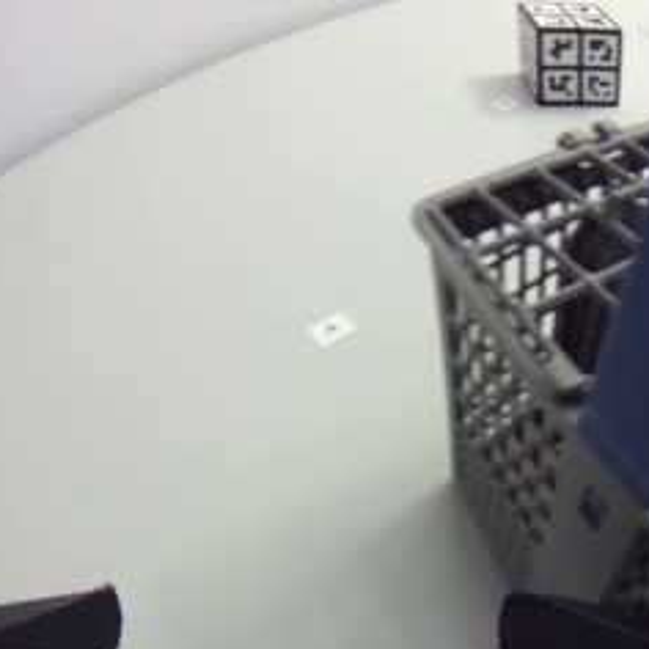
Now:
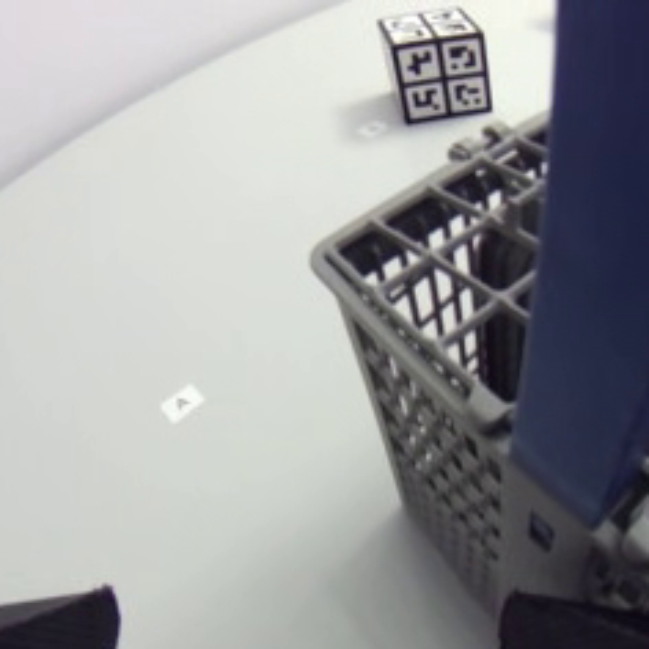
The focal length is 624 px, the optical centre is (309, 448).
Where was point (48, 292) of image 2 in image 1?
[167, 215]
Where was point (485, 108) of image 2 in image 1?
[612, 102]
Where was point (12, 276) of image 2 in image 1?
[123, 196]
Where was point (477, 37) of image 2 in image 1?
[615, 33]
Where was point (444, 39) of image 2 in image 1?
[585, 30]
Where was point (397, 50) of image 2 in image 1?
[541, 33]
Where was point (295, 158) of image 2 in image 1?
[429, 120]
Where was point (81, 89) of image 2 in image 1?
[196, 29]
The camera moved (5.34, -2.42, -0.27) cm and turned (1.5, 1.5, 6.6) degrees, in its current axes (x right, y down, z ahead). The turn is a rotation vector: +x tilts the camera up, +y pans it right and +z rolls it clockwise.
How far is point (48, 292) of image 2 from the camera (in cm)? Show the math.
In image 1: (167, 215)
Lens distortion: too large to triangulate
Depth by eye ≈ 36.1 cm
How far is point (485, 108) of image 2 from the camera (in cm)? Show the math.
In image 1: (612, 102)
Lens distortion: too large to triangulate
Depth by eye ≈ 35.4 cm
